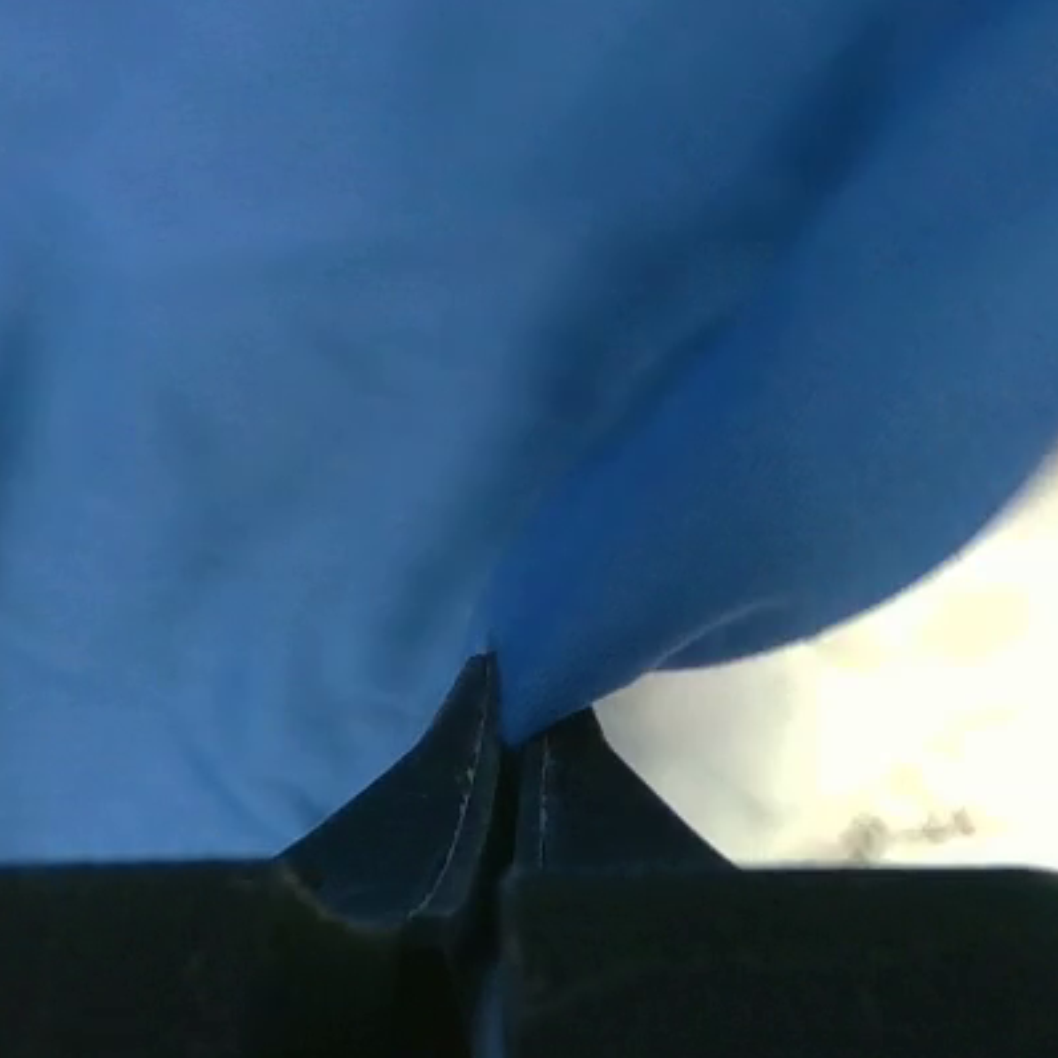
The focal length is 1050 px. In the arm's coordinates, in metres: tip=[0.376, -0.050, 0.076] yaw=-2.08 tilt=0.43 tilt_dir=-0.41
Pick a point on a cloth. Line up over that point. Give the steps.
Cloth: pixel (256, 312)
Spot straight below the gripper: (549, 515)
Error right in the image ≈ -0.052 m
Error up in the image ≈ 0.040 m
Image right, in the arm's axes = (cos(yaw), sin(yaw)) = (cos(-2.08), sin(-2.08)) = (-0.487, -0.873)
Image up, in the arm's axes = (-sin(yaw), cos(yaw)) = (0.873, -0.487)
Move = error right · image right + error up · image up = -0.052 · (-0.487, -0.873) + 0.040 · (0.873, -0.487) = (0.060, 0.026) m
Target = tip + move = (0.376, -0.050) + (0.060, 0.026) = (0.436, -0.024) m
Length of the move = √(0.060² + 0.026²) = 0.065 m
Lined up already (within 0.02 m)? 0.065 ≥ 0.02, so no
